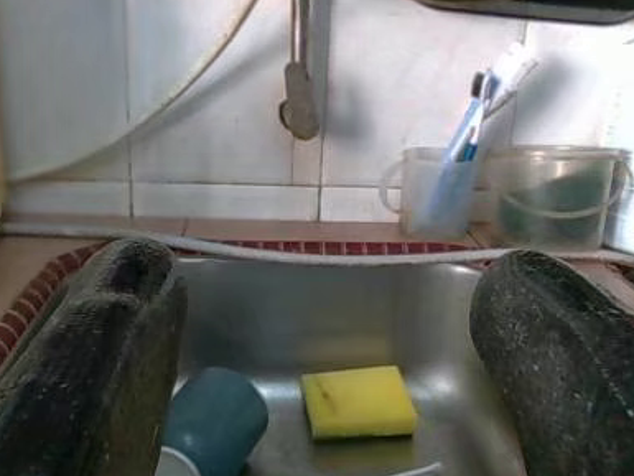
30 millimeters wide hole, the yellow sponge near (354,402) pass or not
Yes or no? No
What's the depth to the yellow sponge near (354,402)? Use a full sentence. Looking through the camera, the yellow sponge near (354,402) is about 597 millimeters away.
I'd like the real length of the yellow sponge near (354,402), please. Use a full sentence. The overall length of the yellow sponge near (354,402) works out to 93 millimeters.
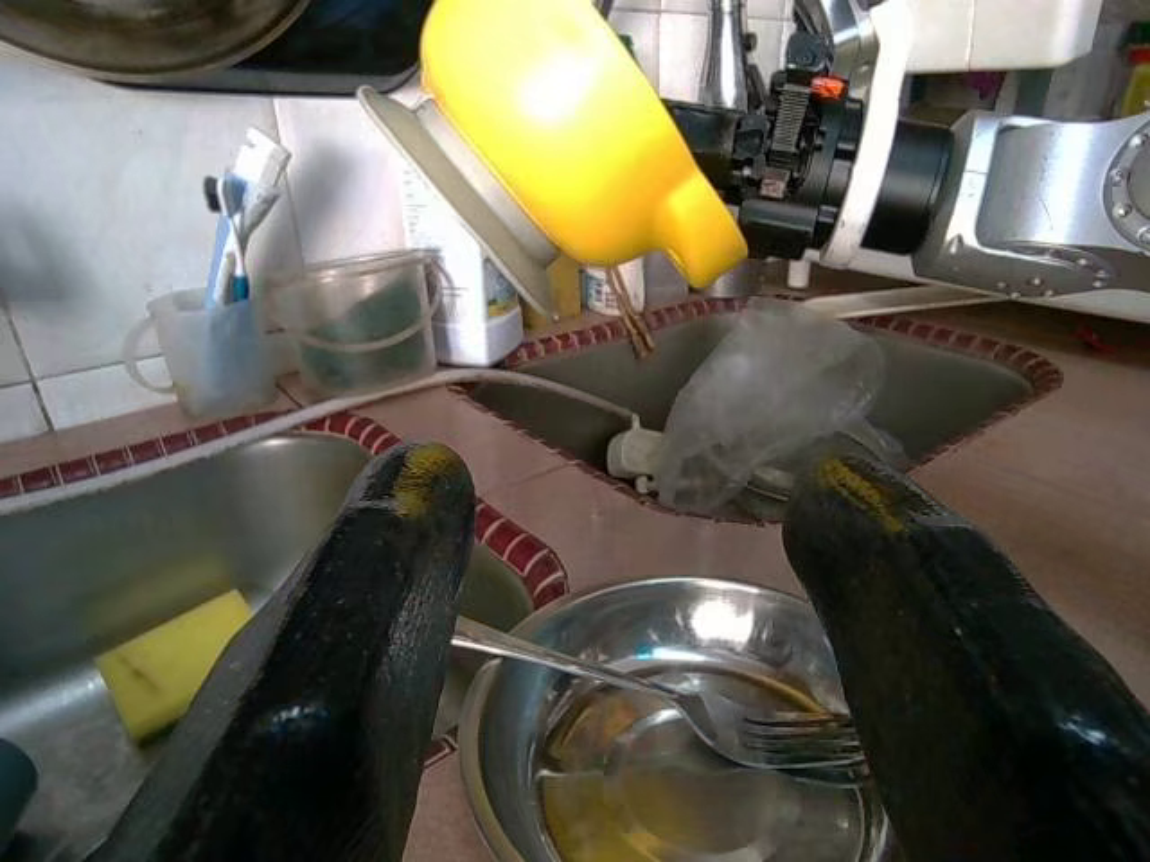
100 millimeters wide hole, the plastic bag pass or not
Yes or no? No
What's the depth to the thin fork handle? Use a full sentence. Looking through the camera, the thin fork handle is about 253 millimeters away.
